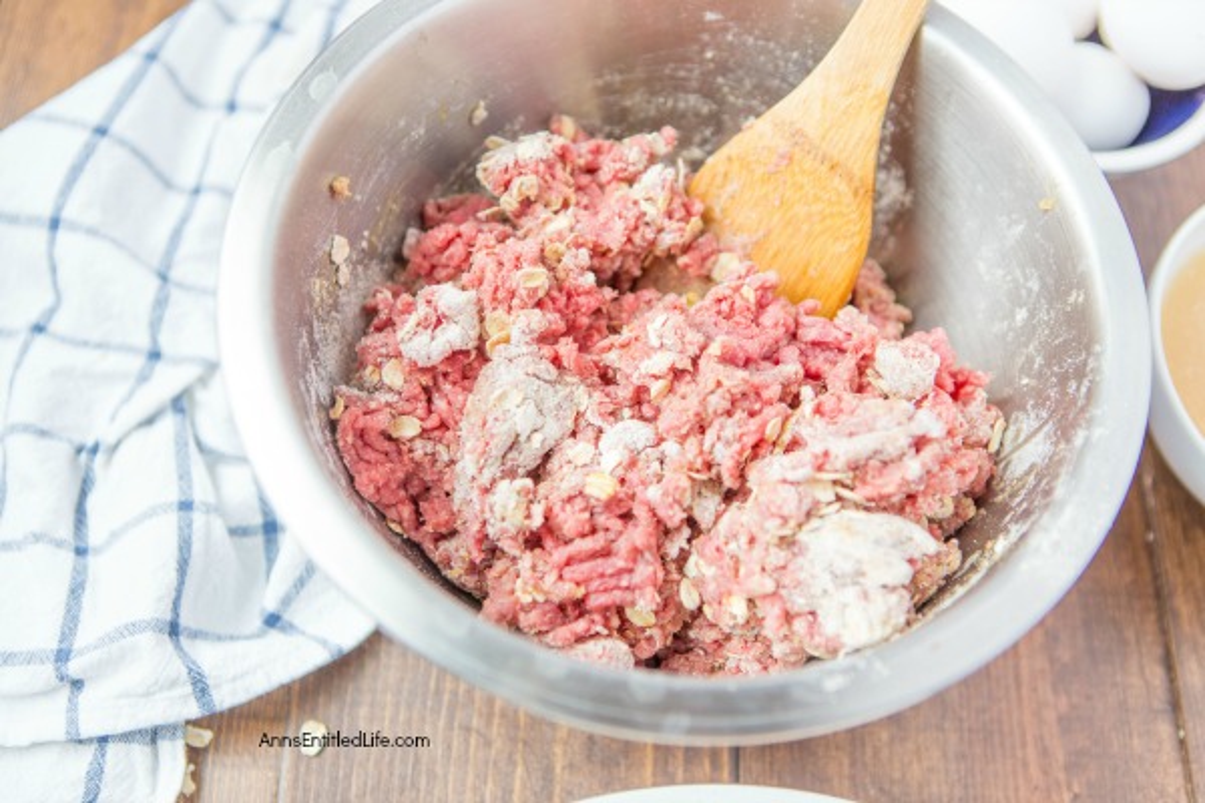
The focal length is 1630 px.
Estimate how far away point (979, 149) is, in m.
0.499
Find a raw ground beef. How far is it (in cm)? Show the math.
Pixel: (655, 424)
Edges: (372, 298), (956, 563)
Apparent size = sqrt((956 - 372)^2 + (563 - 298)^2) = 641 px
Physical size: about 18.8 cm
Distance from the camera = focal length * physical size / apparent size = 1630 * 18.8 / 641 = 47.8 cm
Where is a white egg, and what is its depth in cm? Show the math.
Pixel: (1105, 99)
Edges: (1087, 43), (1119, 147)
Apparent size = sqrt((1119 - 1087)^2 + (147 - 43)^2) = 109 px
Physical size: about 3.8 cm
Distance from the camera = focal length * physical size / apparent size = 1630 * 3.8 / 109 = 56.8 cm
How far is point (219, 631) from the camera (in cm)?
52.8
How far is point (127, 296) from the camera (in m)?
0.567
